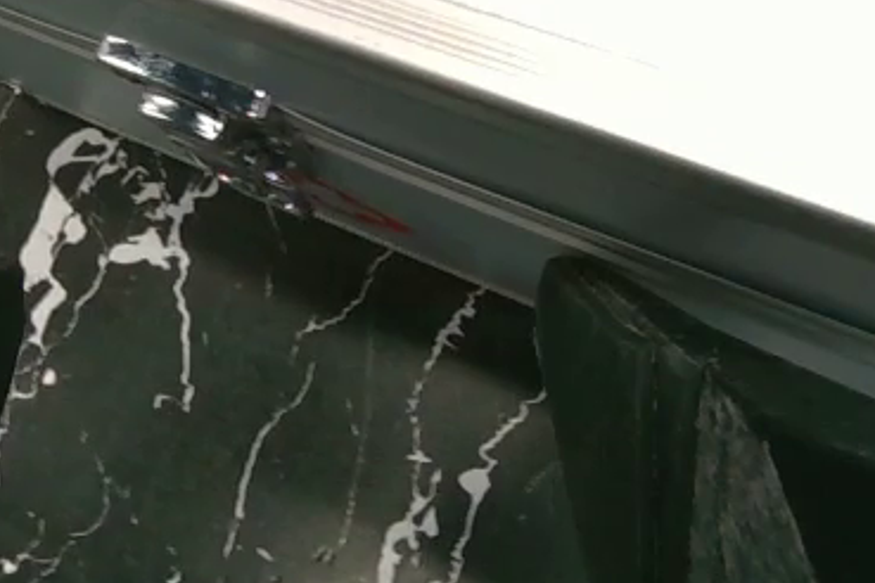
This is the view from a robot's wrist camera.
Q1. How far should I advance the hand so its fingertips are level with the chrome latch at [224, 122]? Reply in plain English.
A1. 0.9 cm forward.

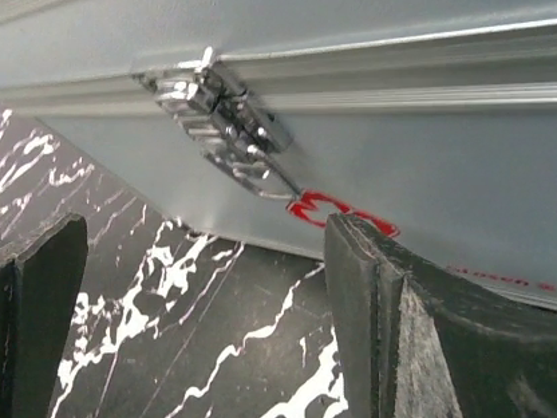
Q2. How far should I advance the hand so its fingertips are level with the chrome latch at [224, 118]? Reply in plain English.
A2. 0.9 cm forward.

